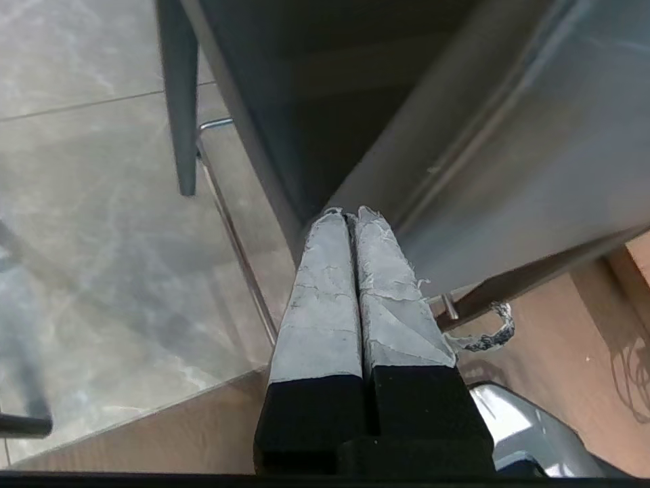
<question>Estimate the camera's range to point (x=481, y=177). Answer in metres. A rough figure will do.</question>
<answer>0.12</answer>
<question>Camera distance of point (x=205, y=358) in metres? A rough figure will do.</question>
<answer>0.74</answer>
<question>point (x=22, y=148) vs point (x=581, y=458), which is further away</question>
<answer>point (x=22, y=148)</answer>
